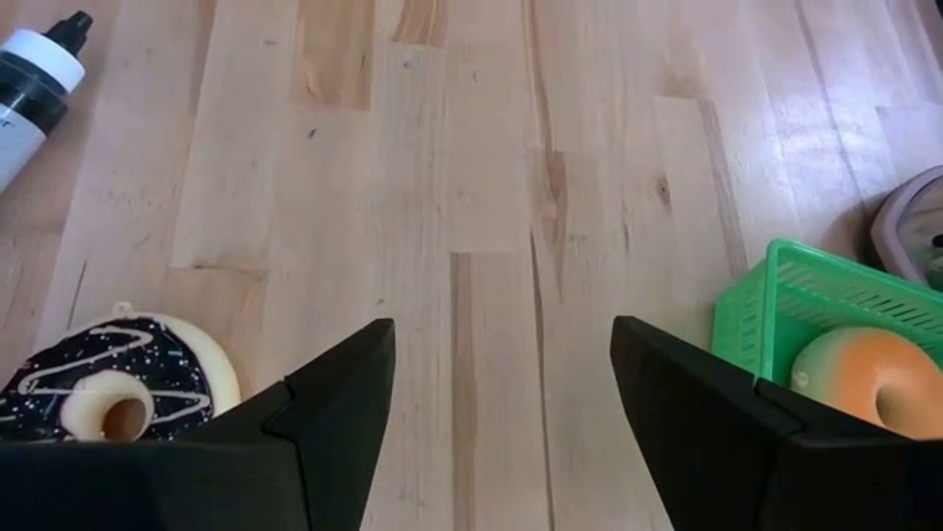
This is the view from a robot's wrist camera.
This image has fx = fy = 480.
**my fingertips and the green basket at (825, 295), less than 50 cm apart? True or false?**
true

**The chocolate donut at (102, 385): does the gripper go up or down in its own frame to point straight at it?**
Move down.

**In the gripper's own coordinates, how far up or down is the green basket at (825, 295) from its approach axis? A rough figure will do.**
Move the gripper 0.04 m down.

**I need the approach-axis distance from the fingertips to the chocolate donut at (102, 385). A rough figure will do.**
0.05 m.

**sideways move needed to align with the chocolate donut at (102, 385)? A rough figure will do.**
Estimate: 0.15 m left.

